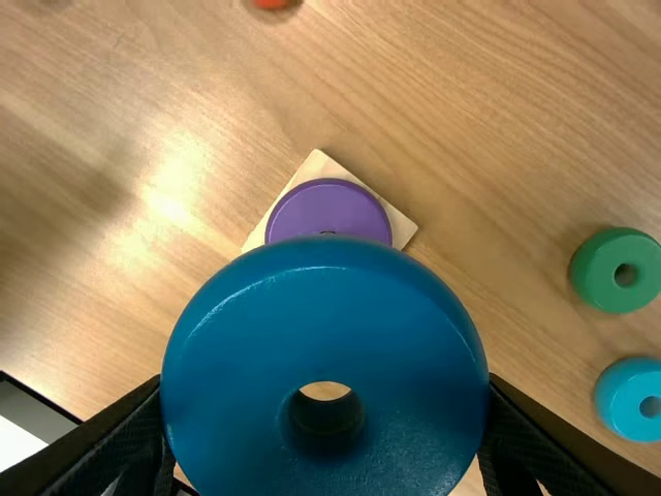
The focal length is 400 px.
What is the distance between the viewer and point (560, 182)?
0.270 meters

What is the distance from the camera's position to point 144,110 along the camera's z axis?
0.867 ft

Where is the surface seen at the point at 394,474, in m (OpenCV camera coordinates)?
(0.014, 0.044, 0.079)

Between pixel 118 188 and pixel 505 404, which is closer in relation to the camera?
pixel 505 404

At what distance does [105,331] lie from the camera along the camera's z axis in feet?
0.966

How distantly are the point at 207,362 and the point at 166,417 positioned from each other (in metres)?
0.012

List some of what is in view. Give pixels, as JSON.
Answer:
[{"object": "purple ring", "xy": [328, 210]}, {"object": "dark blue ring", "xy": [321, 300]}]

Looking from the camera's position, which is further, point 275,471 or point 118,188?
point 118,188

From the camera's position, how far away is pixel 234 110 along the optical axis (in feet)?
0.865

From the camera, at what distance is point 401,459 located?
78 mm

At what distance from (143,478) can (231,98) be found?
0.243 meters

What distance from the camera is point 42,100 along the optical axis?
0.865 feet

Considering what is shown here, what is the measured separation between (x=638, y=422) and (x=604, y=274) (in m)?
0.115

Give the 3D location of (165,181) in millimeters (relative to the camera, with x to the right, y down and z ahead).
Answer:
(-108, -47, 273)

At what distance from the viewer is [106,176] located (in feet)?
0.894

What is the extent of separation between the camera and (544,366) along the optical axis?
29.6cm

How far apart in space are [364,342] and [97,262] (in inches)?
10.67

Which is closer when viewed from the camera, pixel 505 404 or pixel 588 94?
pixel 505 404
